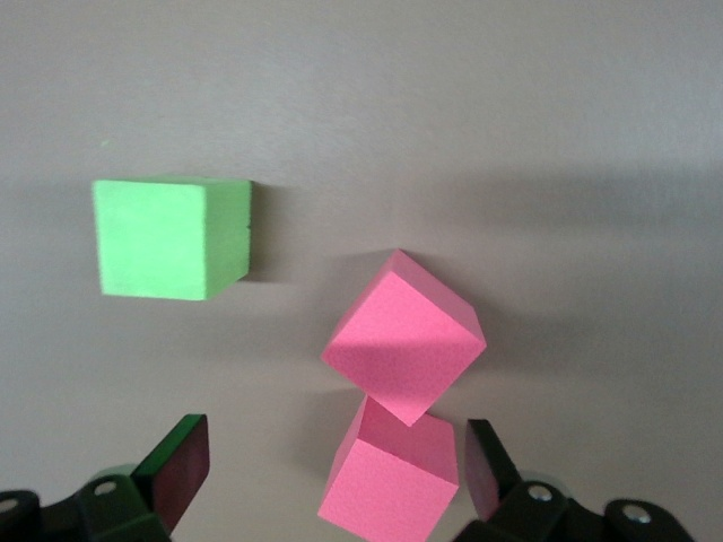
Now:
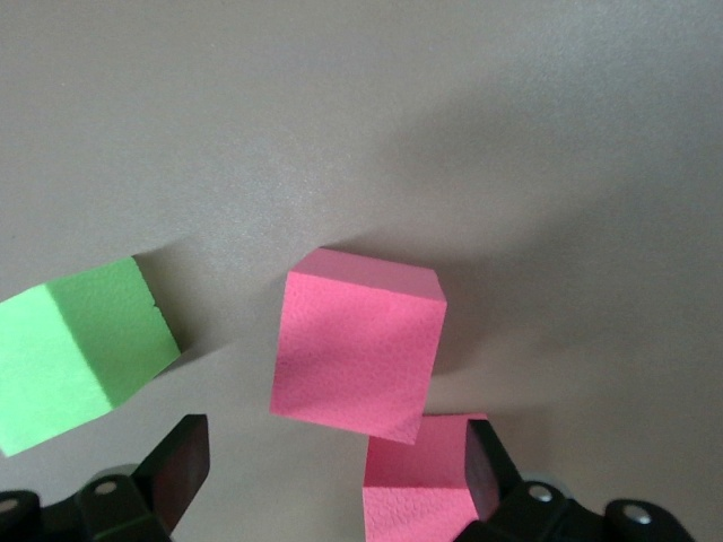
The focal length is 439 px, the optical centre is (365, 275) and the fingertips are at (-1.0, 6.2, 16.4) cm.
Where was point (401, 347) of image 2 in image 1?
[438, 359]
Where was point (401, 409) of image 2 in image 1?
[415, 399]
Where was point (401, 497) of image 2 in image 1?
[380, 457]
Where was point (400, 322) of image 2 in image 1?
[448, 342]
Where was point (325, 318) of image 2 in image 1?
[396, 315]
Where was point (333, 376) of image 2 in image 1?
[380, 356]
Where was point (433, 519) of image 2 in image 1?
[394, 482]
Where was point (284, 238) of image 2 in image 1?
[374, 227]
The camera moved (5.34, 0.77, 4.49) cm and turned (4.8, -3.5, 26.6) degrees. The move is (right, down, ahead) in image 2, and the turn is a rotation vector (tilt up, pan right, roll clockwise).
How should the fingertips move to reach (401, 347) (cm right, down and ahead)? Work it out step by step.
Same point in image 1: (438, 359)
Lens distortion: small
Without the rotation = (438, 359) rotated by (-4.8, 3.5, -26.6) degrees = (506, 349)
Disparity in x = 506 - 401 = 105 px
Pixels from centre = 506 - 365 = 141 px
Depth = (focal length * move right - pixels from centre * move ahead) / disparity = (439 * 5.34 - 141 * 4.49) / 105 = (2344.26 - 633.09) / 105 = 1711.17 / 105 = 16.3 cm
Right of the camera = (x - centre x) * depth / focal length = (401 - 365) * 16.3 / 439 = 1.3 cm
Down from the camera = (y - centre y) * depth / focal length = (347 - 275) * 16.3 / 439 = 2.7 cm
From the fingertips = (right, down, depth) - fingertips = (1.3, 2.7, 16.3) - (-1.0, 6.2, 16.4) = (2.3, -3.5, -0.1) cm
Would closing now pinch that exact spot? no
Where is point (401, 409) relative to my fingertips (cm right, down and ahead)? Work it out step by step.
Same point in image 1: (415, 399)
Lens distortion: small
Without the rotation = (415, 399) rotated by (-4.8, 3.5, -26.6) degrees = (504, 397)
Disparity in x = 504 - 401 = 103 px
Pixels from centre = 504 - 365 = 139 px
Depth = (focal length * move right - pixels from centre * move ahead) / disparity = (439 * 5.34 - 139 * 4.49) / 103 = (2344.26 - 624.11) / 103 = 1720.15 / 103 = 16.7 cm
Right of the camera = (x - centre x) * depth / focal length = (401 - 365) * 16.7 / 439 = 1.4 cm
Down from the camera = (y - centre y) * depth / focal length = (409 - 275) * 16.7 / 439 = 5.1 cm
From the fingertips = (right, down, depth) - fingertips = (1.4, 5.1, 16.7) - (-1.0, 6.2, 16.4) = (2.4, -1.1, 0.3) cm
Would closing now pinch that exact spot? maybe
